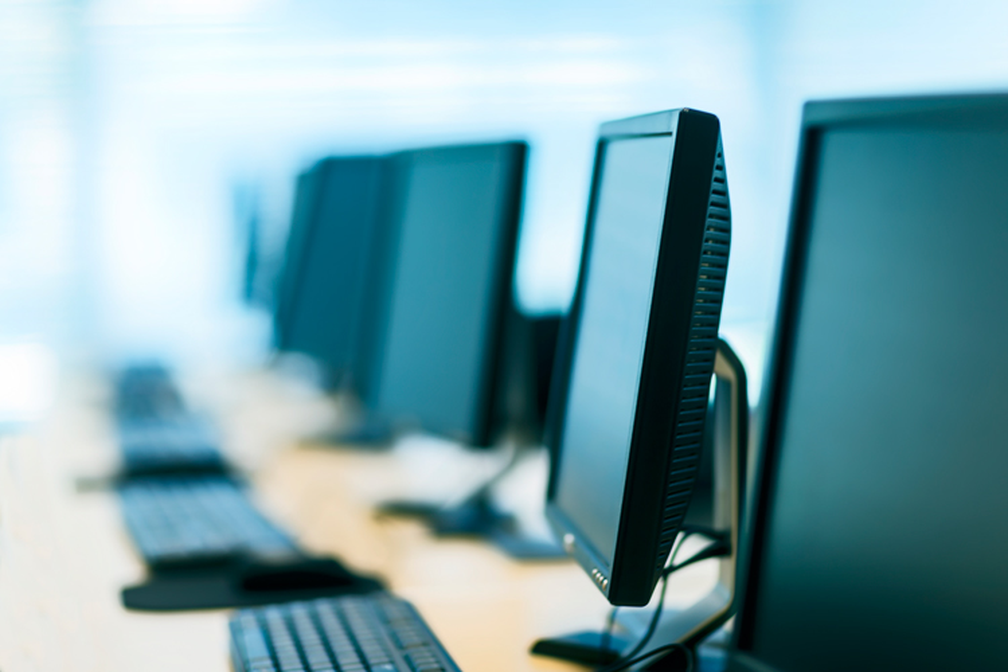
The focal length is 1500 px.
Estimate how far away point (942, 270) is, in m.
0.994
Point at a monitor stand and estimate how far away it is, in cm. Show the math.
Location: (723, 523)
Edge pixels: (637, 668), (745, 372)
Span in pixels = √((745 - 637)² + (668 - 372)²) = 315 px
True span ≈ 23.8 cm
Depth = focal length · true span / span in pixels = 1500 · 23.8 / 315 = 113.3 cm
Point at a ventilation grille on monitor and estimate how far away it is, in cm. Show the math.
Location: (699, 356)
Edge pixels: (659, 570), (719, 139)
Span in pixels = √((719 - 659)² + (570 - 139)²) = 435 px
True span ≈ 29.0 cm
Depth = focal length · true span / span in pixels = 1500 · 29.0 / 435 = 100.0 cm
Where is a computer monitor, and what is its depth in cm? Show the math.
Location: (640, 347)
Edge pixels: (608, 597), (672, 113)
Span in pixels = √((672 - 608)² + (597 - 113)²) = 488 px
True span ≈ 33.1 cm
Depth = focal length · true span / span in pixels = 1500 · 33.1 / 488 = 101.7 cm
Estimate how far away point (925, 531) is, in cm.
99.3
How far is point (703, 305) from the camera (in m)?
0.995
